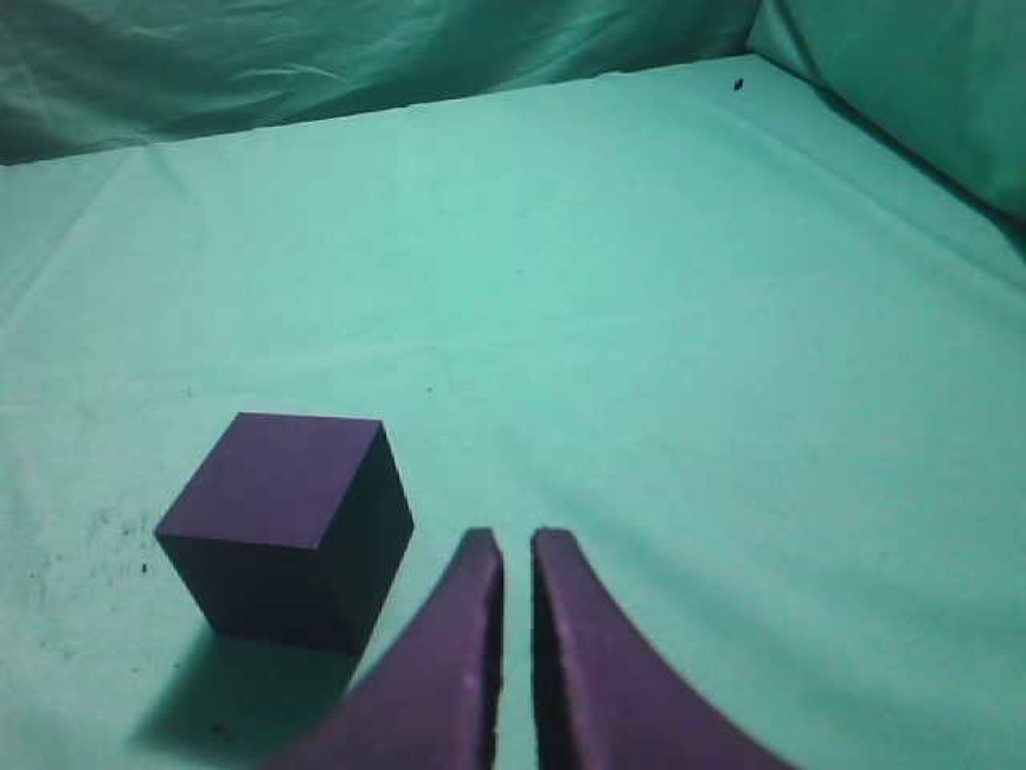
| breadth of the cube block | 3.2 inches |
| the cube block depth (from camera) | 8.9 inches |
